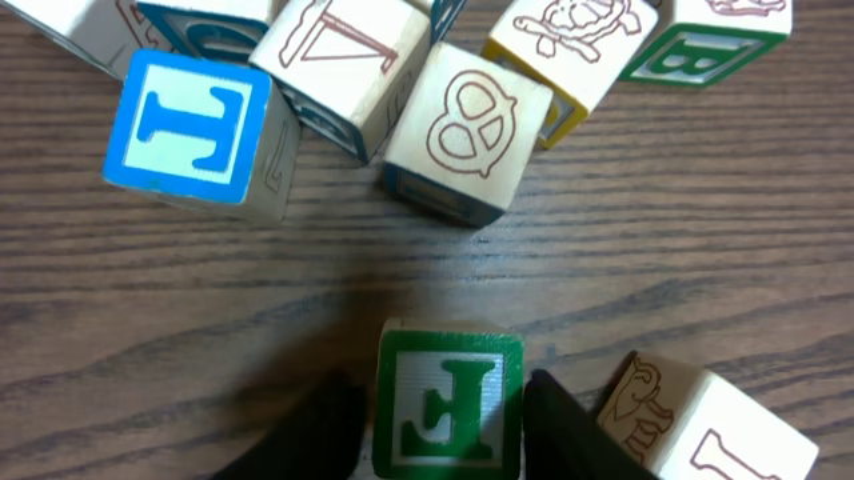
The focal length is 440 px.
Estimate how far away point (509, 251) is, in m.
0.123
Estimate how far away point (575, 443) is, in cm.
6.2
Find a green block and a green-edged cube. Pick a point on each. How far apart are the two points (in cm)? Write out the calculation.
Green block: pixel (695, 55), depth ~ 11.3 cm
Green-edged cube: pixel (449, 374), depth ~ 8.4 cm
Offset in the image plane ~ 10.0 cm
Depth offset = 11.3 - 8.4 = 2.9 cm
Total distance = sqrt(offset in the image plane**2 + depth offset**2) = sqrt(10.0**2 + 2.9**2) = 10.4 cm
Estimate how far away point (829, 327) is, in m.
0.127
